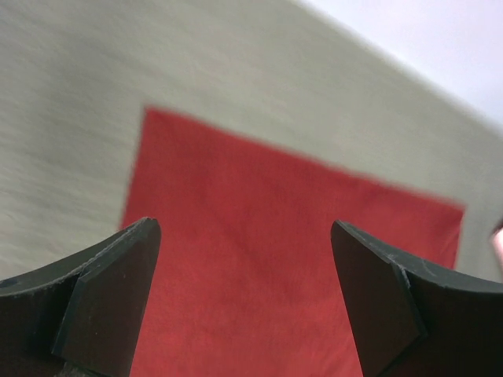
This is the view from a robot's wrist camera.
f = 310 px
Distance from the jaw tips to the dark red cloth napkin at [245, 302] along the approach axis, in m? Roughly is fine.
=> 0.04
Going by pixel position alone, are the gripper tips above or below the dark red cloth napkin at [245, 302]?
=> above
